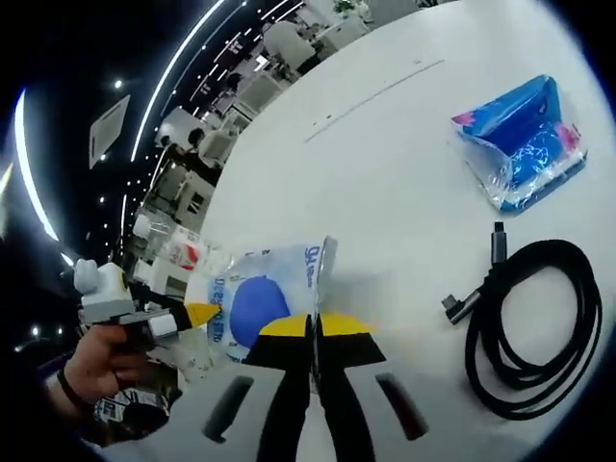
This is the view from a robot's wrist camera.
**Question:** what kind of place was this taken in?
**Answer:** It looks like an open office with desks, chairs and strip lights on a dark ceiling.

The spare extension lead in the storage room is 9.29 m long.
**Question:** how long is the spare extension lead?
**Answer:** 9.29 m

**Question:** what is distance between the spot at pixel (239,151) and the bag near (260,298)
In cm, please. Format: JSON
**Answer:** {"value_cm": 68.9}

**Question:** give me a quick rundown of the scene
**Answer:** A gripper with yellow tips is at a white table, close to a clear and blue plastic packet. A blue tissue-like pack with pink flower prints and a coiled black cable lie to the right. On the left a hand is near another yellow-tipped device, with an office in the background.

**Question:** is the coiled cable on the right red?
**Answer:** No, the coiled cable is black.

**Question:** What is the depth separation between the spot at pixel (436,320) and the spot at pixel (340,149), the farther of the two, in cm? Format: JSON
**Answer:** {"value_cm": 15.4}

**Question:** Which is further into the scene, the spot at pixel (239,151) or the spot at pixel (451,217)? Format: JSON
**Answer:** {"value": "spot at pixel (239,151)"}

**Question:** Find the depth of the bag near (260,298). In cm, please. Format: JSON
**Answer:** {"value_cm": 15.7}

